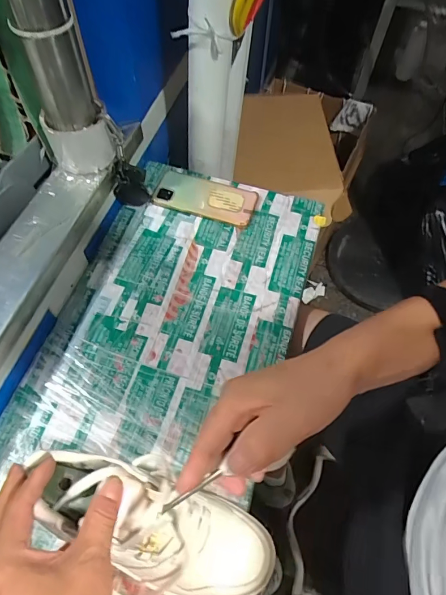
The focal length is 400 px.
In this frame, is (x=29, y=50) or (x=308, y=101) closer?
(x=29, y=50)

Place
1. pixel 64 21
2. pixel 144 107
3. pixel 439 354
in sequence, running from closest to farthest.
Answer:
pixel 439 354
pixel 64 21
pixel 144 107

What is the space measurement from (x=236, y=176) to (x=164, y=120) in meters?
0.606

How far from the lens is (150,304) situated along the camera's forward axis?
57.7 centimetres

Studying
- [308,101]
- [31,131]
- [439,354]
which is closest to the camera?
[439,354]

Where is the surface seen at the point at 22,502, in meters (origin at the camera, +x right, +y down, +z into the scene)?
(-0.158, 0.162, 0.318)

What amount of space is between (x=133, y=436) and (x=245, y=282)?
26.3 cm

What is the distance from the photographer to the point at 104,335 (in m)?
0.550

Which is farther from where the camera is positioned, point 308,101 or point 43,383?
point 308,101

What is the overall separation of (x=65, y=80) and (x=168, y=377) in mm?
392

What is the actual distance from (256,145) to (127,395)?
98.0 cm

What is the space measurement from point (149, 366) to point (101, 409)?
0.079 metres

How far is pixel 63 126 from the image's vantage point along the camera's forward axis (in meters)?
0.537

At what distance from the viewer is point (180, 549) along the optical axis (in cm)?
36.4

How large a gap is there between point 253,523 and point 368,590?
0.464 feet

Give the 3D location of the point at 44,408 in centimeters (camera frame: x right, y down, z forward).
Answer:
(-22.1, 13.8, 49.8)

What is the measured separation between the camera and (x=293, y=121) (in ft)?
3.891

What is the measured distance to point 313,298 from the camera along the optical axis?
1.402m

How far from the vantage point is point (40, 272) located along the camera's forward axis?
0.519 meters

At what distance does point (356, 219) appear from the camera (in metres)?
1.471

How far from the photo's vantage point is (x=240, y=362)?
1.760ft

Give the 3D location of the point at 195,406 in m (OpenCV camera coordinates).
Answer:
(-0.034, 0.136, 0.505)

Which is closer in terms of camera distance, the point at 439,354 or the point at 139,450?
the point at 439,354
